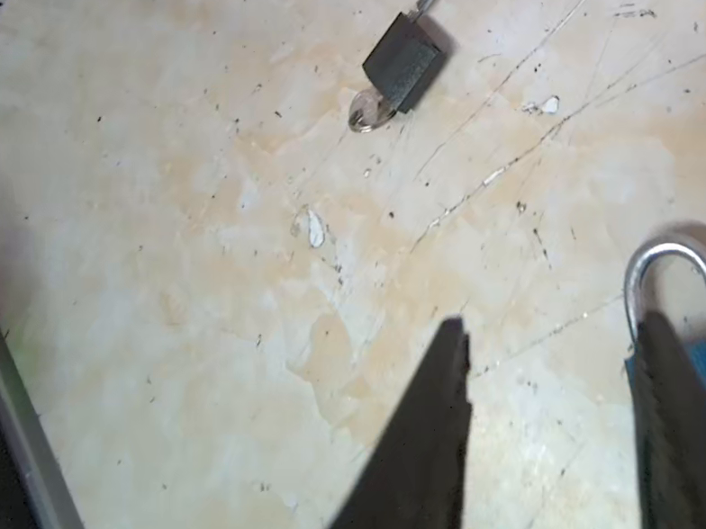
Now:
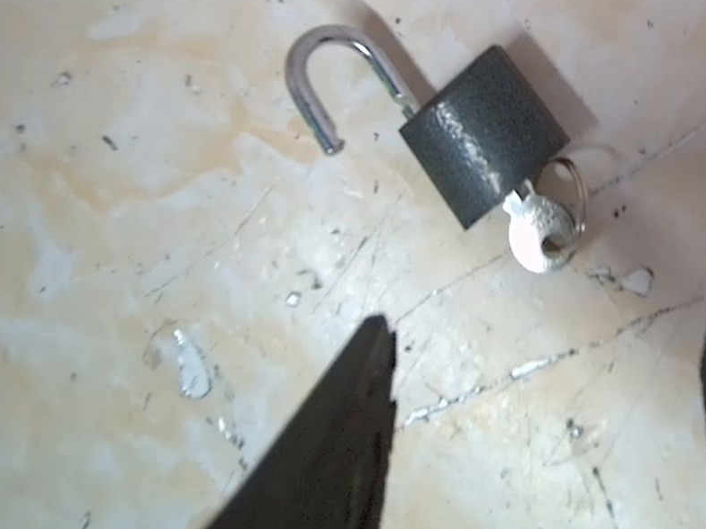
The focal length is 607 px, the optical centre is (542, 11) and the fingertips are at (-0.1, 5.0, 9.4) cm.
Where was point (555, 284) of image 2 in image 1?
[504, 121]
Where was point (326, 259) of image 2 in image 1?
[384, 145]
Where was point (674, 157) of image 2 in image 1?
[565, 27]
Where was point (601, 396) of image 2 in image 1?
[534, 182]
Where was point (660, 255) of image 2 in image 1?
[562, 86]
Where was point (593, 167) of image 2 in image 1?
[521, 47]
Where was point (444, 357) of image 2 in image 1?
[446, 184]
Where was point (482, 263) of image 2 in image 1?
[464, 121]
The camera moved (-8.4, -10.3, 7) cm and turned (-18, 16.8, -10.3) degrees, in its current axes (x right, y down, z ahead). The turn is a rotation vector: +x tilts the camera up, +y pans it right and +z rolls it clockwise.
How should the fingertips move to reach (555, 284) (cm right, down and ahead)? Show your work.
In image 1: (504, 121)
Lens distortion: small
Without the rotation = (504, 121) rotated by (18, -16.8, 10.3) degrees = (314, -97)
Disparity in y = -97 - 284 = -381 px
Pixels from centre = -97 - 11 = -108 px
Depth = (focal length × move down - pixels from centre × move ahead) / disparity = (607 × (-10.3) - (-108) × 7) / (-381) = (-6252.1 - (-756)) / (-381) = -5496.1 / (-381) = 14.4 cm
Right of the camera ≈ 0.3 cm
Down from the camera ≈ 6.1 cm
From the fingertips = (right, down, depth) - fingertips = (0.3, 6.1, 14.4) - (-0.1, 5.0, 9.4) = (0.4, 1.1, 5.0) cm
Would the fingertips close on that exact spot? no
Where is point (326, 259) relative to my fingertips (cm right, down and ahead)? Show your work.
In image 1: (384, 145)
Lens distortion: small
Without the rotation = (384, 145) rotated by (18, -16.8, 10.3) degrees = (168, -95)
Disparity in y = -95 - 259 = -354 px
Pixels from centre = -95 - 11 = -106 px
Depth = (focal length × move down - pixels from centre × move ahead) / disparity = (607 × (-10.3) - (-106) × 7) / (-354) = (-6252.1 - (-742)) / (-354) = -5510.1 / (-354) = 15.6 cm
Right of the camera ≈ -5.6 cm
Down from the camera ≈ 6.0 cm
From the fingertips = (right, down, depth) - fingertips = (-5.6, 6.0, 15.6) - (-0.1, 5.0, 9.4) = (-5.5, 1.0, 6.2) cm
Would the fingertips close on that exact spot? no
